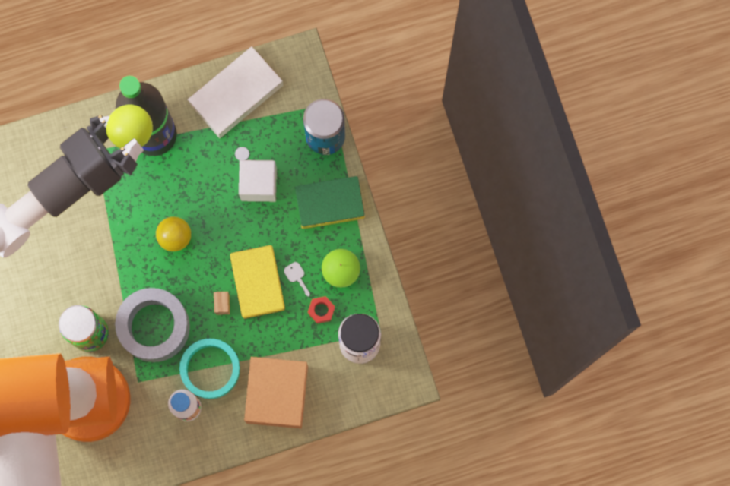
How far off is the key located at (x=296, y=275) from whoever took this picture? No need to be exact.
Estimated at 2.7 m.
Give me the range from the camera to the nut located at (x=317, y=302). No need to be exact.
Approximately 2.7 m.
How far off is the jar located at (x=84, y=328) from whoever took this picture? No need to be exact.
Somewhere near 2.6 m.
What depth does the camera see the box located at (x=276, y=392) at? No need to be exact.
Around 2.6 m.
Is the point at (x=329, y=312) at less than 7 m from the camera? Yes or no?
yes
